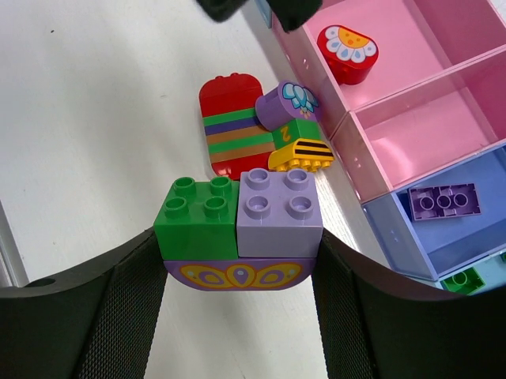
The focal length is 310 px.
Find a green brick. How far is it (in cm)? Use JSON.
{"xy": [195, 219], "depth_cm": 11.9}
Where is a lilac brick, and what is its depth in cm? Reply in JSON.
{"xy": [280, 224], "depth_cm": 11.4}
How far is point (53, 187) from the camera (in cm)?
32.7
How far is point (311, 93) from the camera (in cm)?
30.8
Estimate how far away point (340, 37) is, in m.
0.311
